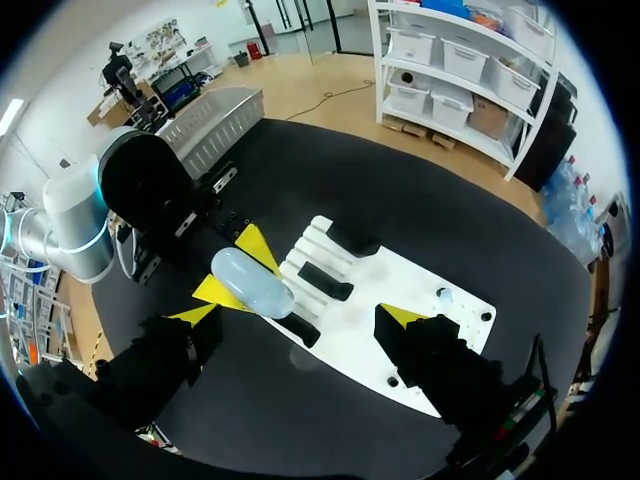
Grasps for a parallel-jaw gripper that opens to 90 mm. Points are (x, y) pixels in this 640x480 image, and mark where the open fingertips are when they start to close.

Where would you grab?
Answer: [[384, 392], [400, 370]]

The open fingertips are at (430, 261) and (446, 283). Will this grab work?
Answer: No

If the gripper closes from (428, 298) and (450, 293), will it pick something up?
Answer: Yes

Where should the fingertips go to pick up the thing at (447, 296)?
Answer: [[433, 285], [447, 308]]

